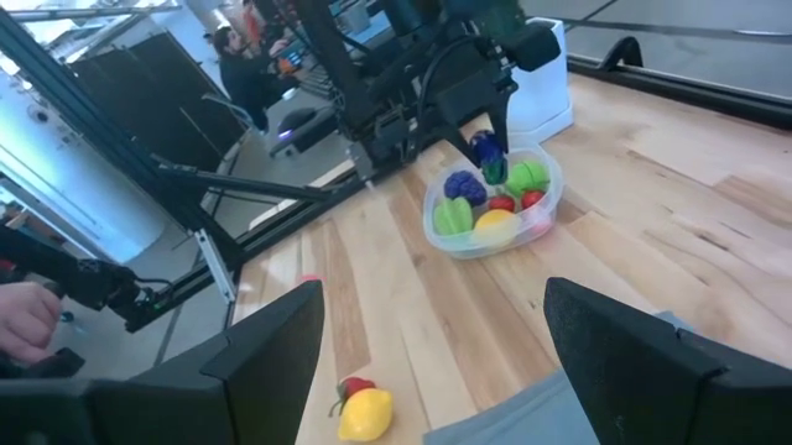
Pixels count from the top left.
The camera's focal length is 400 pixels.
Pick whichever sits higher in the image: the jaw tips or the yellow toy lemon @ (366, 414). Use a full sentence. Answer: The jaw tips are higher in the image.
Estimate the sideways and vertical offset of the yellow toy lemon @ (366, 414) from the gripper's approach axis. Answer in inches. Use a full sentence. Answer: The sideways and vertical offset from the gripper's axis to the yellow toy lemon @ (366, 414) is 1.5in to the left and 9.1in down.
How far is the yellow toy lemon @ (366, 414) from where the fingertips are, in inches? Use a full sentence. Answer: The yellow toy lemon @ (366, 414) is located 11.6in from the end effector's fingertips.
